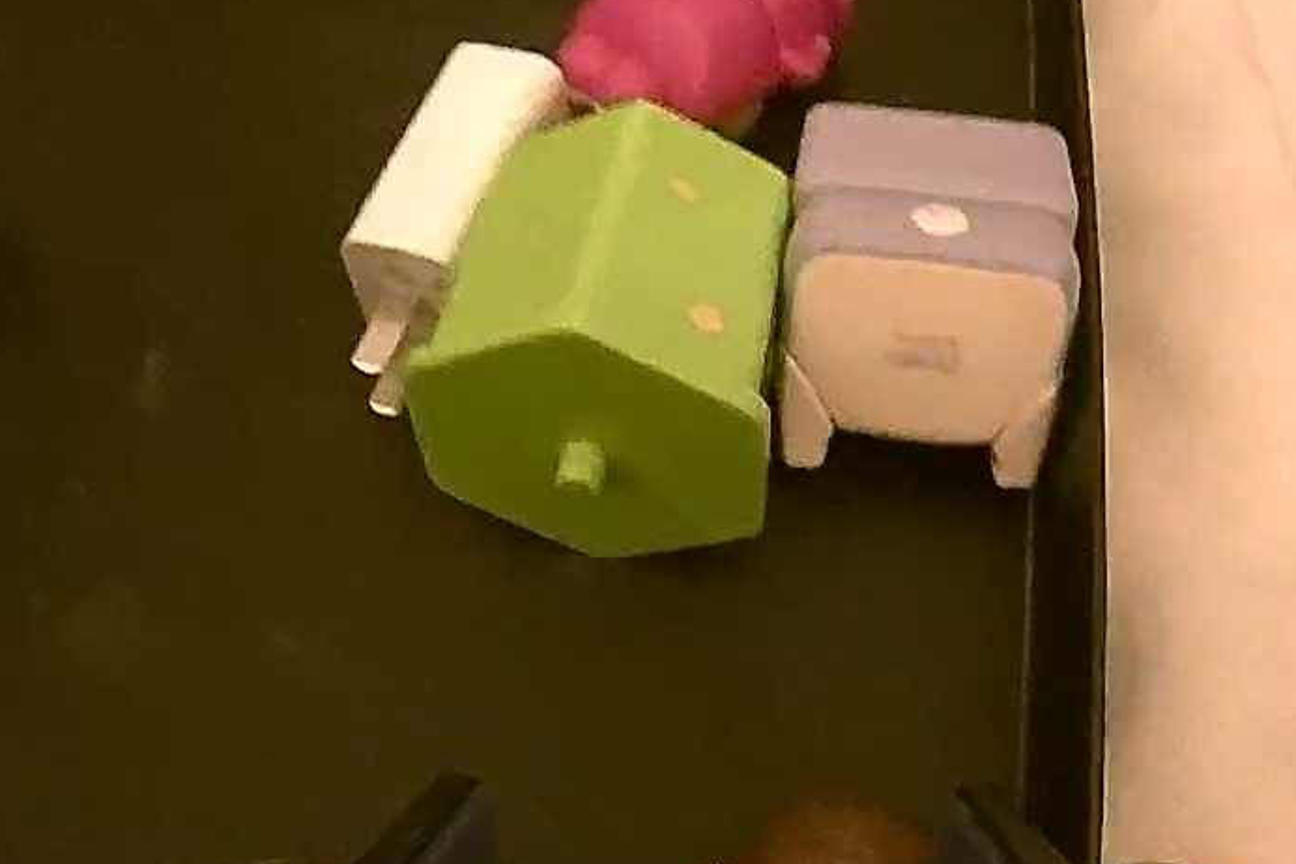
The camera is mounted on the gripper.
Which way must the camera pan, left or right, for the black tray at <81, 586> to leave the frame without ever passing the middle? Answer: right
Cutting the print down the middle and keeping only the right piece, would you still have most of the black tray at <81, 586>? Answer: no
